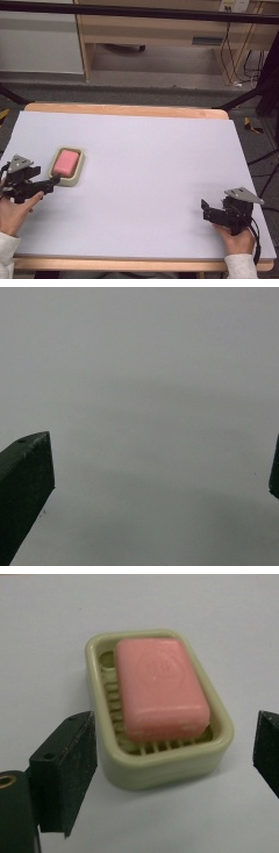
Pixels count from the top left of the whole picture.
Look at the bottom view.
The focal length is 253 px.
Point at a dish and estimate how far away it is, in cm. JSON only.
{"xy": [161, 769], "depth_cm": 15.0}
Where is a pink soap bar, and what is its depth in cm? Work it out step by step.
Location: (161, 688)
Edge pixels: (121, 694), (199, 682)
Size in pixels = sqrt((199 - 121)**2 + (694 - 682)**2) = 79 px
True size ~ 5.2 cm
Distance from the camera = focal length * true size / size in pixels = 253 * 5.2 / 79 = 16.7 cm
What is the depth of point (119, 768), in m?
0.148
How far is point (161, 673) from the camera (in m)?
0.167
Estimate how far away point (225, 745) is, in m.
0.154
